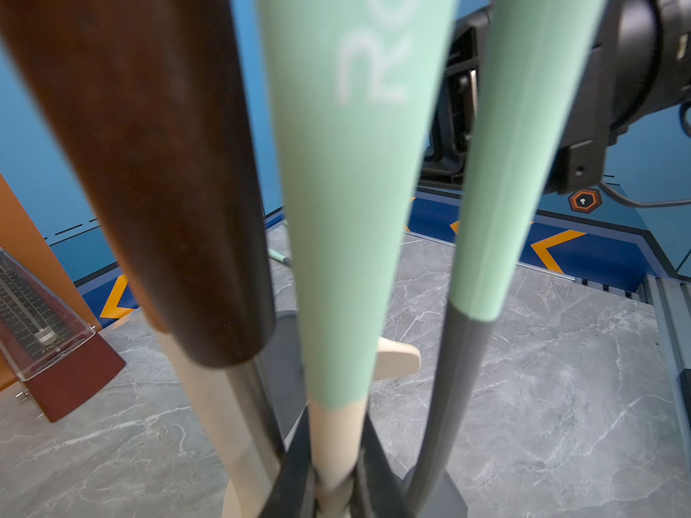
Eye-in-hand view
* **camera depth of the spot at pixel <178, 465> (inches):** 12.2
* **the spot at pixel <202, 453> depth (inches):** 12.6
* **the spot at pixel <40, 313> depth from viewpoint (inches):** 13.0
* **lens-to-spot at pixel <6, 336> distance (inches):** 12.1
